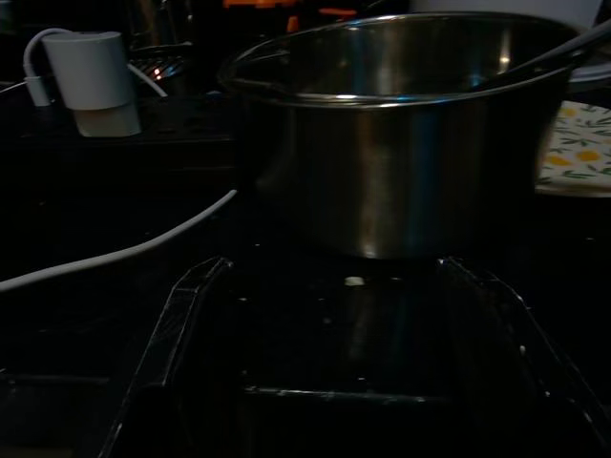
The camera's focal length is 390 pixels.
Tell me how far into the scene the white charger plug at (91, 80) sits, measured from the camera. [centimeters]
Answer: 20.3 cm
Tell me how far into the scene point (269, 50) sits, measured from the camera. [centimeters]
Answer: 22.5 cm
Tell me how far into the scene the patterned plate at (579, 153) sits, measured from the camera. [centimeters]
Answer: 25.2 cm
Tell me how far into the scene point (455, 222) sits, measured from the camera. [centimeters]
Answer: 16.4 cm
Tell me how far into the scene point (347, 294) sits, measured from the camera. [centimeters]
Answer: 15.2 cm
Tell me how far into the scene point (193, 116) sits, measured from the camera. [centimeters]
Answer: 25.4 cm
